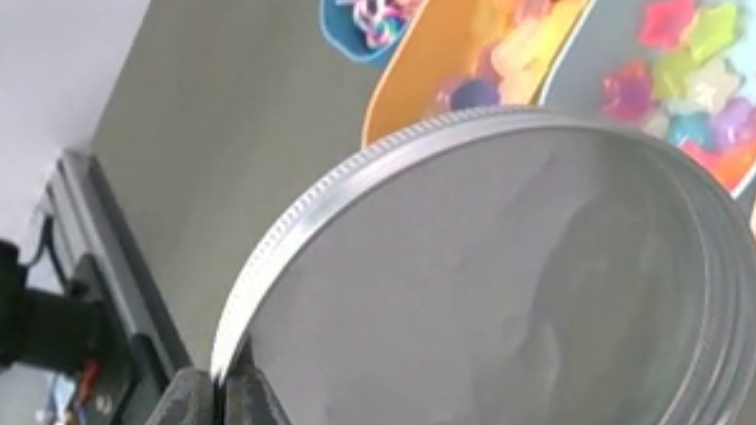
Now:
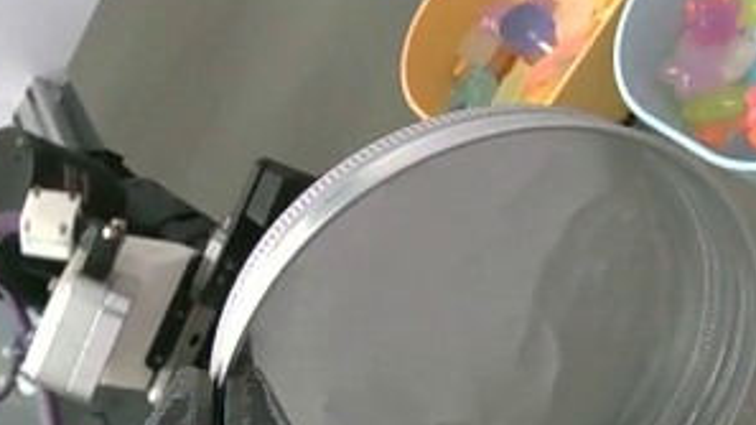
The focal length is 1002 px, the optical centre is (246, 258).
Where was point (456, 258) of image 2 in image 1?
moved
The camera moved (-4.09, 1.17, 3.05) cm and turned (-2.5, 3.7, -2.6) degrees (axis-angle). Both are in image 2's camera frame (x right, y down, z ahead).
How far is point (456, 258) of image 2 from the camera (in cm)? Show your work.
Same point in image 1: it moved, so can't triangulate
Depth by eye ≈ 15.1 cm
